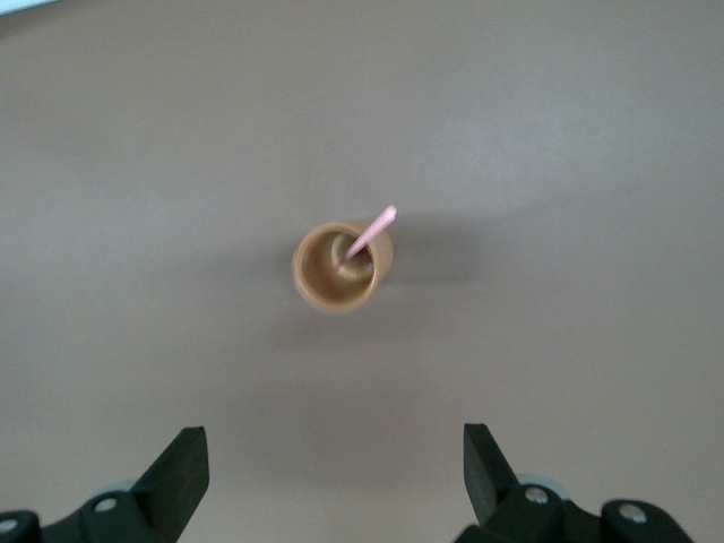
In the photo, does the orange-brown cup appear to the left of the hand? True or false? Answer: True
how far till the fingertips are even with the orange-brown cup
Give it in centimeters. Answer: 32.7 cm
